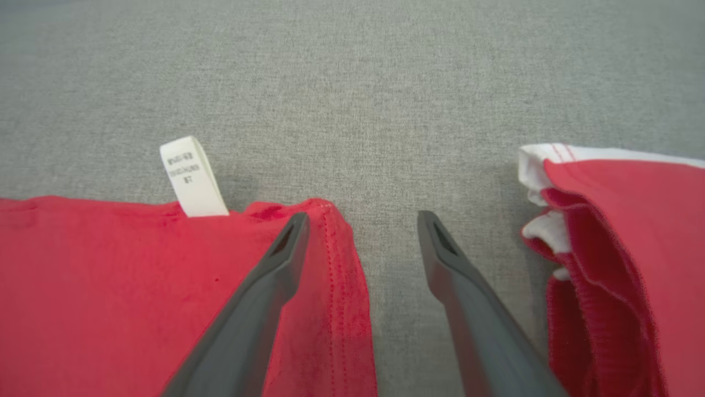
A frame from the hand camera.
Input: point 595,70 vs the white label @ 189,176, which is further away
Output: Point 595,70.
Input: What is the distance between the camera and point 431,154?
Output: 14.1 centimeters.
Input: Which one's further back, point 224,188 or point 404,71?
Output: Point 404,71.
